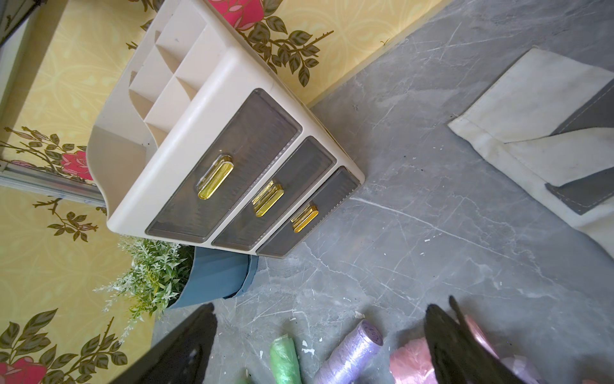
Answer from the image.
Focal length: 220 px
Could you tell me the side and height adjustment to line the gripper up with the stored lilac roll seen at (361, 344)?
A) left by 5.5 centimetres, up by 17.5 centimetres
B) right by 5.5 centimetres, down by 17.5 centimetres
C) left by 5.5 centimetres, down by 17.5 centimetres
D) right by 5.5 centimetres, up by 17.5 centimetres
B
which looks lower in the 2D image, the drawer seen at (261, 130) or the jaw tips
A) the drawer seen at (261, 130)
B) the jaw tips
B
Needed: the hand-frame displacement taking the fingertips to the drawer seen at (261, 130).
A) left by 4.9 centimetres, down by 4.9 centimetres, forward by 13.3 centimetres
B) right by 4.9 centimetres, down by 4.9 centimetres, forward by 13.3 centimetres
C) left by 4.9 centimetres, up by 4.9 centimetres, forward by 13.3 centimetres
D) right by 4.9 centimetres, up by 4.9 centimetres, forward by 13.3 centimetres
C
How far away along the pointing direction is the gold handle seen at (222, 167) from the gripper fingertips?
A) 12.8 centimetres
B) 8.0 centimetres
A
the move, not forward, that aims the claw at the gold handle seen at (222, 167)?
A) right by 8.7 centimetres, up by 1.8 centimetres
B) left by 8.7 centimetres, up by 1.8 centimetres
B
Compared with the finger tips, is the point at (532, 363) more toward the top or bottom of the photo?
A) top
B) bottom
B
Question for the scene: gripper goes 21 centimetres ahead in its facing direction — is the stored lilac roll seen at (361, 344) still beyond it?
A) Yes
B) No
B
